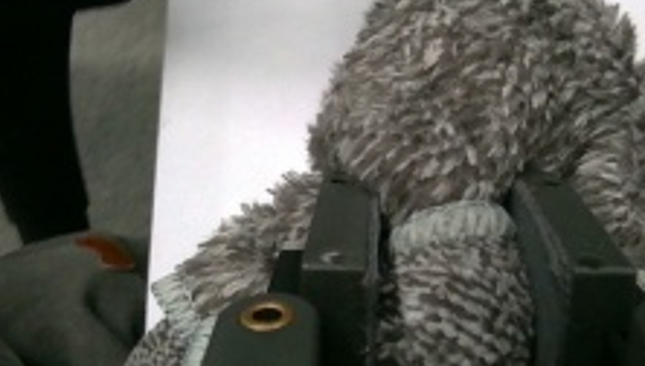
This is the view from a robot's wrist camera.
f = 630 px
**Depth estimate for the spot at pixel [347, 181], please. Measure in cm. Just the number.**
9.9

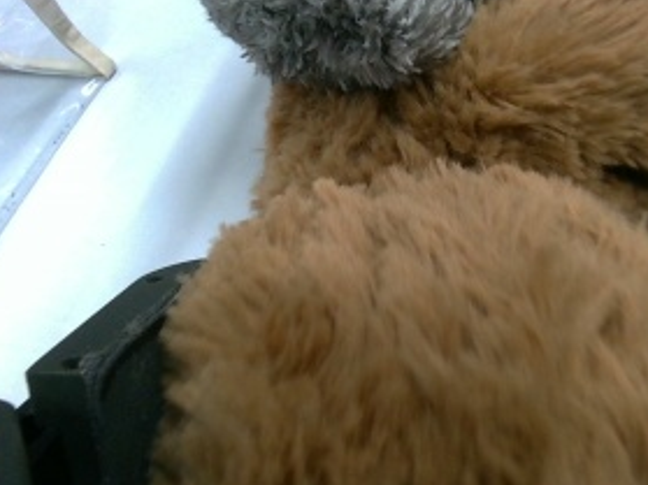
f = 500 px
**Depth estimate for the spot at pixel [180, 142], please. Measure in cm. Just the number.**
25.0

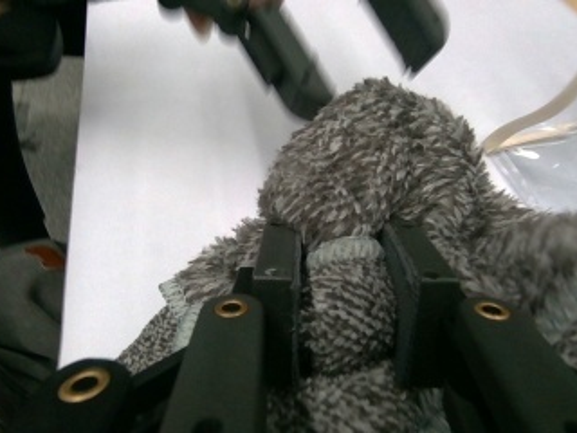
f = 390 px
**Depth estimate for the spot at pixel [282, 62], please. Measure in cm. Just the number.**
12.3

